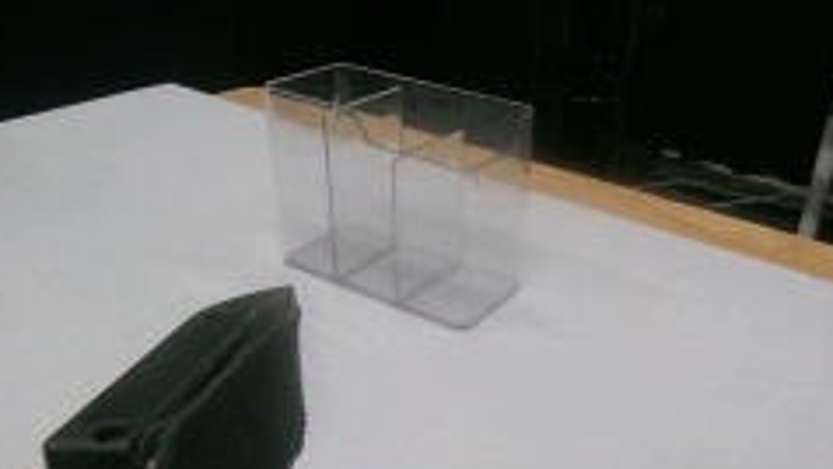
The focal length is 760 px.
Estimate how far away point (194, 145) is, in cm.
57.7
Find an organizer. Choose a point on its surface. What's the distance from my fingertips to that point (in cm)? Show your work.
Where the fingertips would meet: at (580, 341), depth ≈ 11.2 cm
Organizer: at (404, 239), depth ≈ 37.0 cm
Forward = object depth − fingertip depth = 37.0 − 11.2 = 25.8 cm
Right of the fingertips ≈ -6.5 cm
Down from the fingertips ≈ -3.4 cm
Straight-line distance = √(forward² + right² + down²) = √(25.8² + (-6.5)² + (-3.4)²) = 26.8 cm
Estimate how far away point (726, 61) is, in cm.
198.9
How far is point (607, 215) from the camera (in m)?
0.507
